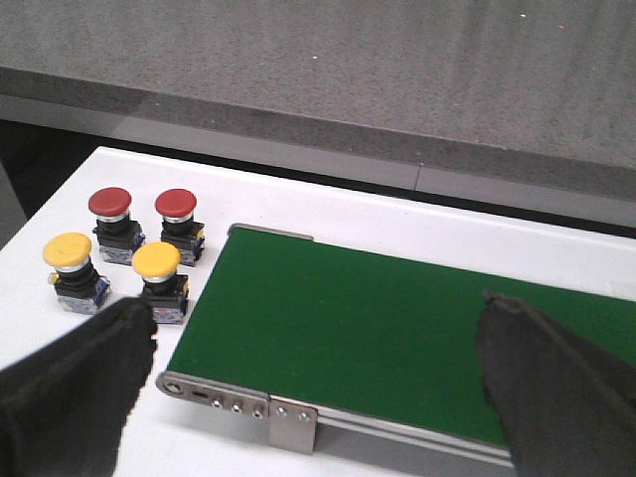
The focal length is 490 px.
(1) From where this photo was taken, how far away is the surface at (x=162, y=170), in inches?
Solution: 24.1 inches
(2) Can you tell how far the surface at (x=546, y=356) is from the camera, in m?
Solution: 0.082 meters
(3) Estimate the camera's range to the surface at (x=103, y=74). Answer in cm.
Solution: 58.8 centimeters
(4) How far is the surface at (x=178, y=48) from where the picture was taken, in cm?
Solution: 65.3 centimeters
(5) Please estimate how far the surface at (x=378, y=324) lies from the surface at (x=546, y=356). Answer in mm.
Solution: 305 millimeters
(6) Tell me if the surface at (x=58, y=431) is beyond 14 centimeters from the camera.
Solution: No
